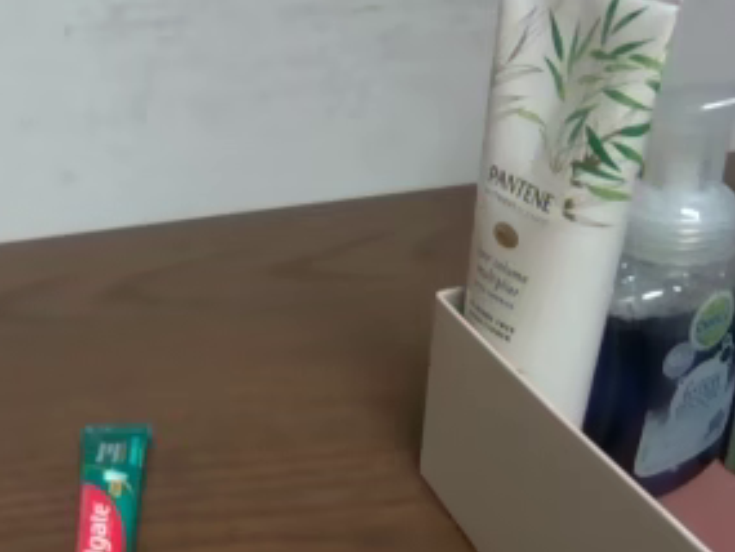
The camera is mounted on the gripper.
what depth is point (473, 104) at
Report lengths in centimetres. approximately 66.1 centimetres
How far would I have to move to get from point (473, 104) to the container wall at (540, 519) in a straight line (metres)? approximately 0.431 metres
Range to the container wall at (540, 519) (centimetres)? approximately 28.5 centimetres
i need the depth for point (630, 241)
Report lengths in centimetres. approximately 33.0 centimetres
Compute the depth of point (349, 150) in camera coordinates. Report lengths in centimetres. approximately 64.2 centimetres
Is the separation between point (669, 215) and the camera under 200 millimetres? no
